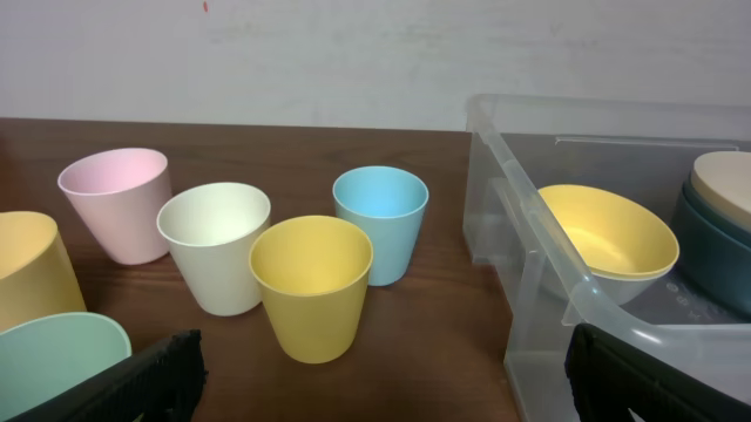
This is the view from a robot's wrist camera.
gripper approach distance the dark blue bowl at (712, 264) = 7.4 inches
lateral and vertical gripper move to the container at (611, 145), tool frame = Right by 8.9 inches / down by 1.2 inches
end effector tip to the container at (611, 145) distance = 14.4 inches
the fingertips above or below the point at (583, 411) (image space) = Above
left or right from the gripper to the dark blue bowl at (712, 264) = Right
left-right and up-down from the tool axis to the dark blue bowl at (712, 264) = Right by 10.8 inches / down by 4.0 inches
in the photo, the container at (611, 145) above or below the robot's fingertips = Above
